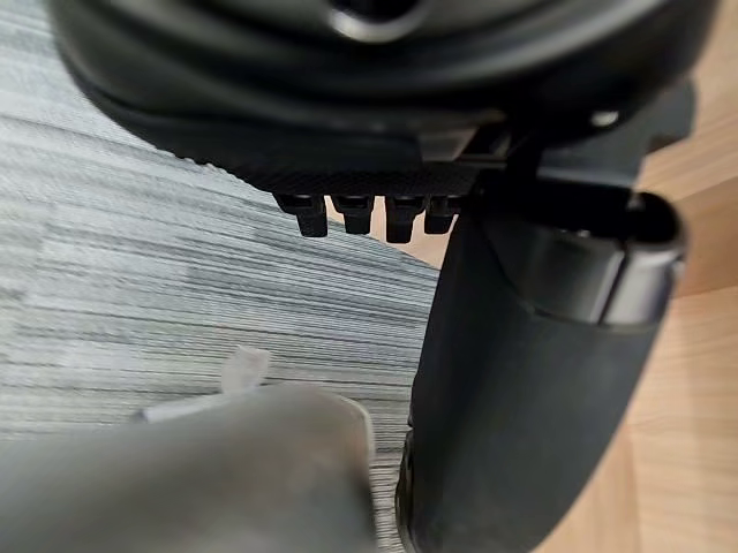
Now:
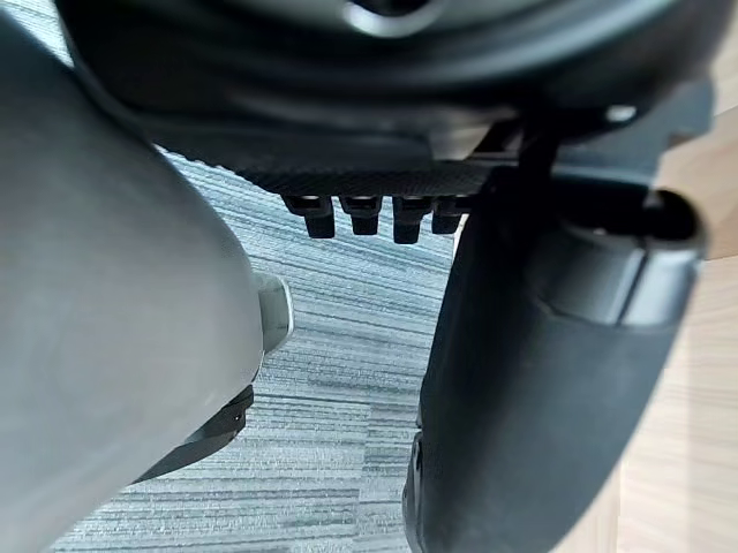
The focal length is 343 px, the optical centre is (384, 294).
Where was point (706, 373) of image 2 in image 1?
[715, 405]
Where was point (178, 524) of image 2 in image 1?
out of view
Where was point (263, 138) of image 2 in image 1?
on the gripper
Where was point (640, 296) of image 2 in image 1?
moved
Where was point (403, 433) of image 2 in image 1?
hidden
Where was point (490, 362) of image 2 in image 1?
on the gripper
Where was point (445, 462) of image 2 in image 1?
on the gripper
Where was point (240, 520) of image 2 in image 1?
out of view
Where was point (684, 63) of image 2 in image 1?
on the gripper
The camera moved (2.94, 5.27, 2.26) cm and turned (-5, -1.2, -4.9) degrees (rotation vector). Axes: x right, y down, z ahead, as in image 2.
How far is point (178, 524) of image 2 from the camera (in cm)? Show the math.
Same point in image 1: out of view, so can't triangulate
Depth ≈ 40.3 cm
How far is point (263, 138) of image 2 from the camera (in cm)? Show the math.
Same point in image 1: it moves with the camera, so can't triangulate
Depth ≈ 5.0 cm
